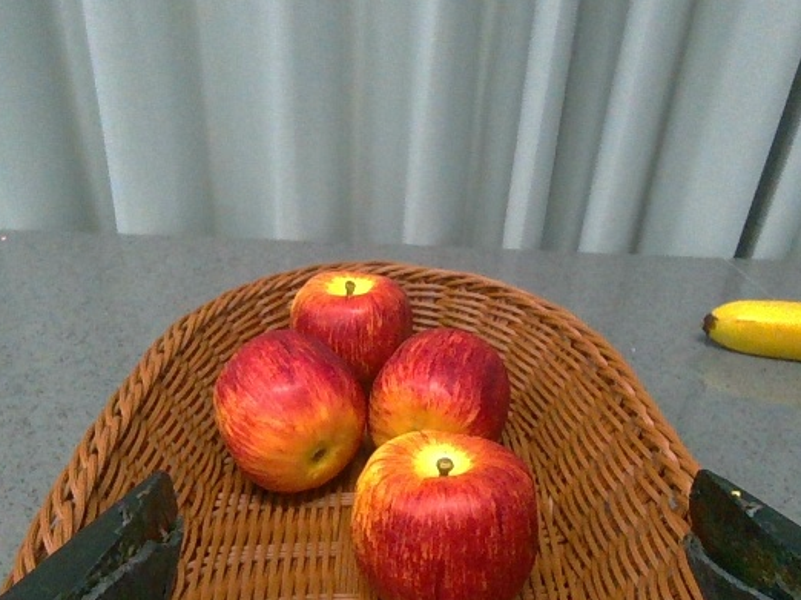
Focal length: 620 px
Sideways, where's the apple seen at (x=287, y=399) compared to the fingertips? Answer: Left by 2 in.
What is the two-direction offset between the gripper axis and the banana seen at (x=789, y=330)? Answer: Right by 11 in and down by 5 in.
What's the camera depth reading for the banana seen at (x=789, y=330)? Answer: 17 in.
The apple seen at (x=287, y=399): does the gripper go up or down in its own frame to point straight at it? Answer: Down.
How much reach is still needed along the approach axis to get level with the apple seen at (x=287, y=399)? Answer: 5 in.
